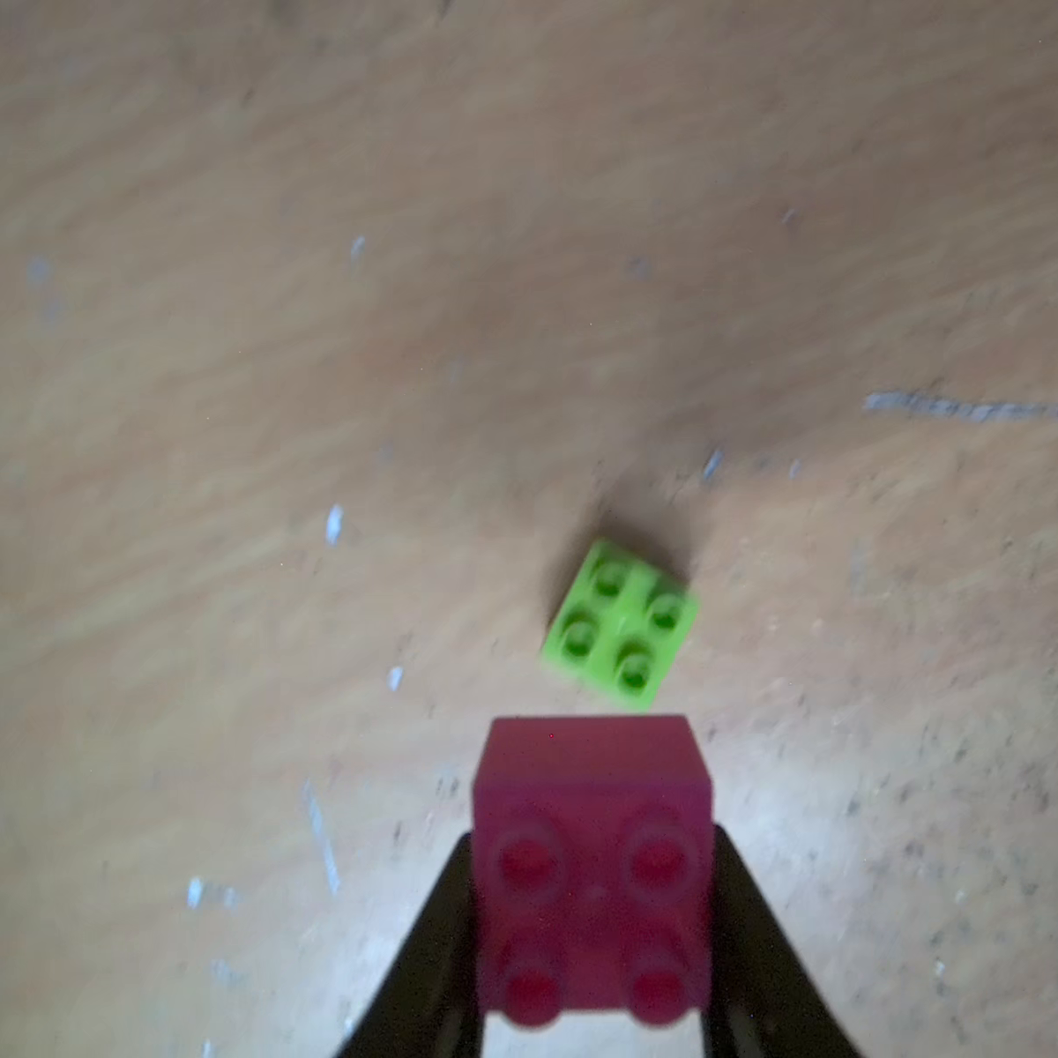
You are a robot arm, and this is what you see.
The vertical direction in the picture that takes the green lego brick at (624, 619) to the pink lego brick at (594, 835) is down.
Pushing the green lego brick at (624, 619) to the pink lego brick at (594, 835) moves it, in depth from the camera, closer
